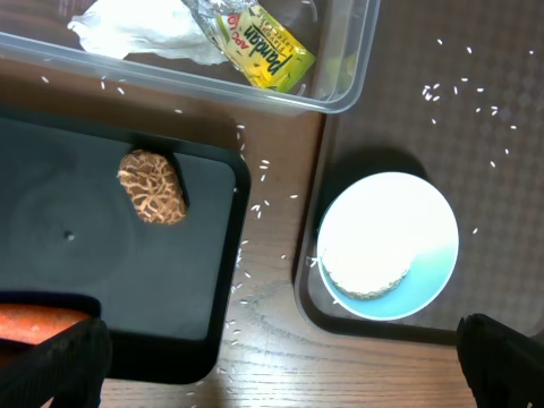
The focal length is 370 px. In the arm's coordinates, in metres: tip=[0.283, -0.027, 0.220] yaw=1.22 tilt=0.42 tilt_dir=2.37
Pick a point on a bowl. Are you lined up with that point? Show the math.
Bowl: pixel (391, 211)
Going straight down, the gripper lands at: (236, 225)
Gap right in the image ≈ 0.134 m
Gap up in the image ≈ 0.013 m
Image right, in the arm's axes = (cos(yaw), sin(yaw)) = (cos(1.22), sin(1.22)) = (0.344, 0.939)
Image up, in the arm's axes = (-sin(yaw), cos(yaw)) = (-0.939, 0.344)
Move = gap right * image right + gap up * image up = 0.134 * (0.344, 0.939) + 0.013 * (-0.939, 0.344) = (0.034, 0.130) m
New position = tip + move = (0.283, -0.027) + (0.034, 0.130) = (0.317, 0.103) m
Distance to move = sqrt(0.034^2 + 0.130^2) = 0.134 m
Lined up (within 0.02 m)? 0.134 >= 0.02, so no
